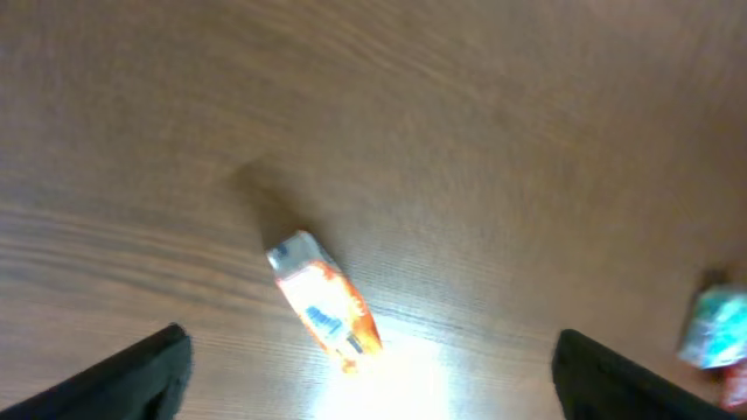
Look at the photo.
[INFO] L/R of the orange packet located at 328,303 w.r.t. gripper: Left.
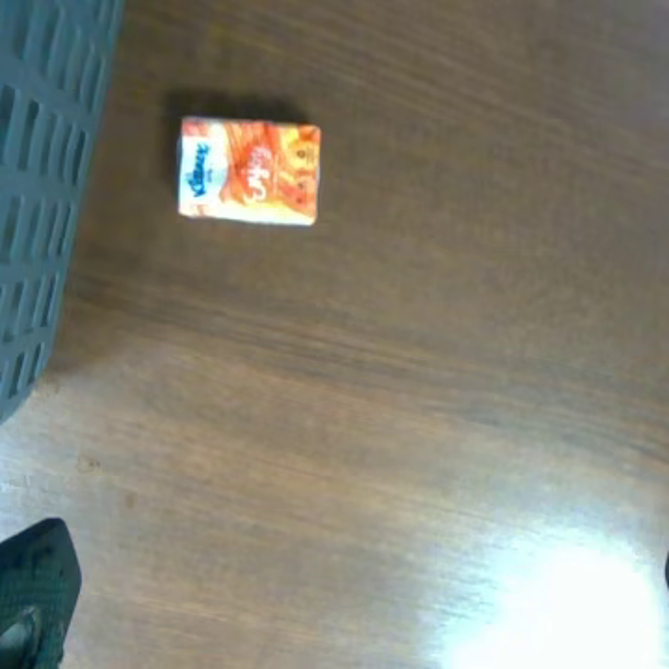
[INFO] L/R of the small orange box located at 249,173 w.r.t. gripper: Left.
